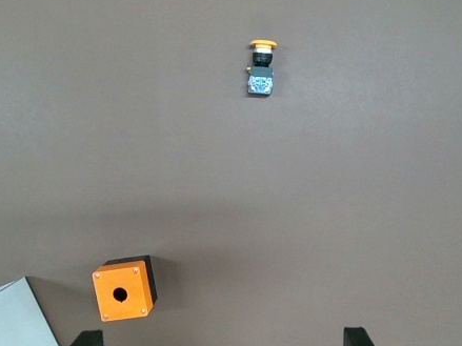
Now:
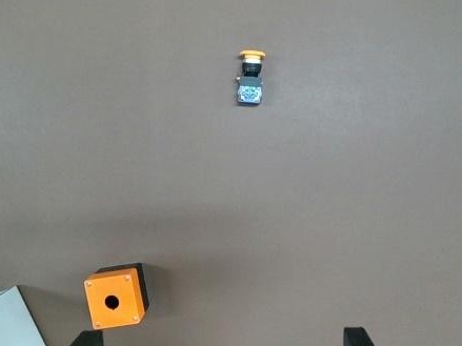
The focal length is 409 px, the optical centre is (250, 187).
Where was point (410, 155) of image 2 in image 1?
[424, 148]
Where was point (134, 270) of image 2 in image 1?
[142, 263]
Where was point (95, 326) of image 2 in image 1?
[103, 318]
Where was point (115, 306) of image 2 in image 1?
[123, 298]
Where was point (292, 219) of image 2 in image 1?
[302, 212]
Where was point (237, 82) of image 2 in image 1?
[247, 72]
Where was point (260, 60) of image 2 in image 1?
[271, 50]
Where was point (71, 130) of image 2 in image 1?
[79, 121]
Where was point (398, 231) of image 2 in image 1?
[410, 226]
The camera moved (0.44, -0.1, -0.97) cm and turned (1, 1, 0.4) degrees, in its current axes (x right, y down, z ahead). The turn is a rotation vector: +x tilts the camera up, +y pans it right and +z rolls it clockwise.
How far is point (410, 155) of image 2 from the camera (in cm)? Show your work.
Same point in image 1: (424, 148)
Lens distortion: small
Corrected for the turn = (424, 148) rotated by (-1, -1, -0.4) degrees = (415, 154)
Parallax in x = 415 - 410 = 5 px, too small to triangulate
Estimated depth ~ 64.7 cm
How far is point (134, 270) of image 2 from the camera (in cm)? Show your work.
Same point in image 1: (142, 263)
Lens distortion: small
Corrected for the turn = (142, 263) rotated by (-1, -1, -0.4) degrees = (135, 272)
Parallax in y = 272 - 270 = 2 px, too small to triangulate
Estimated depth ~ 62.3 cm
